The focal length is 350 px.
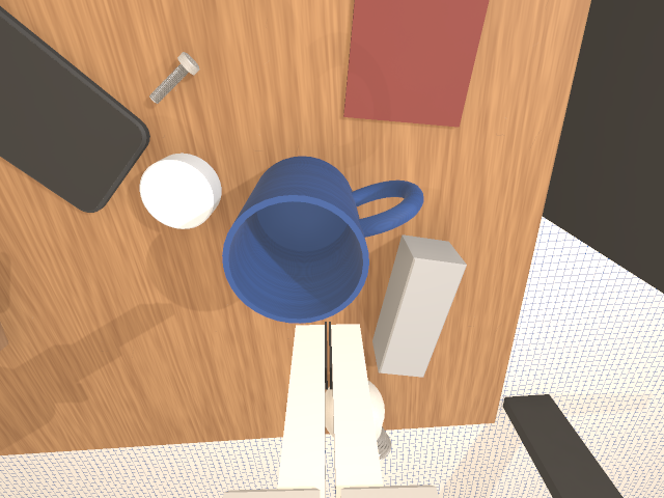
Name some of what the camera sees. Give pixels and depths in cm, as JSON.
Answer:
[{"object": "bolt", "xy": [175, 77], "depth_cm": 19.4}, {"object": "mug", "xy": [307, 240], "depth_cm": 24.6}, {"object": "block", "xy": [416, 304], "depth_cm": 23.3}, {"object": "tile", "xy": [412, 59], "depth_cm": 19.8}, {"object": "cylinder", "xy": [181, 191], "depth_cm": 21.0}]

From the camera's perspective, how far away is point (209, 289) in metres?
0.27

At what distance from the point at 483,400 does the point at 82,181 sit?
376mm

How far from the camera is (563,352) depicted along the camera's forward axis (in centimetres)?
123.9

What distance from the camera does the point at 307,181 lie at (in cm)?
17.2

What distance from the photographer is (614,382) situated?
1.32 meters

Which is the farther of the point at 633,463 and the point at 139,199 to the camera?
the point at 633,463

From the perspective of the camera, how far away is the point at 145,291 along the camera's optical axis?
0.27m

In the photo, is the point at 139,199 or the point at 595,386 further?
the point at 595,386

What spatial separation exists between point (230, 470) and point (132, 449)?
411 mm

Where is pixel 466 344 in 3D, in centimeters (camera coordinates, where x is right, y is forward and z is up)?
(11.7, 30.0, -8.3)

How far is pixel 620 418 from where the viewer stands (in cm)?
141.3

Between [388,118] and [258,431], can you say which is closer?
[388,118]

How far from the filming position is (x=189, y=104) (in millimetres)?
208

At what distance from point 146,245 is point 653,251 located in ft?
2.34

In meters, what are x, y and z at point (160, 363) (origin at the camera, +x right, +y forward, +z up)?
(-0.149, 0.300, -0.100)

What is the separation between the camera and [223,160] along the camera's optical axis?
8.80 inches

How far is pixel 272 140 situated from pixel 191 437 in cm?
30.3
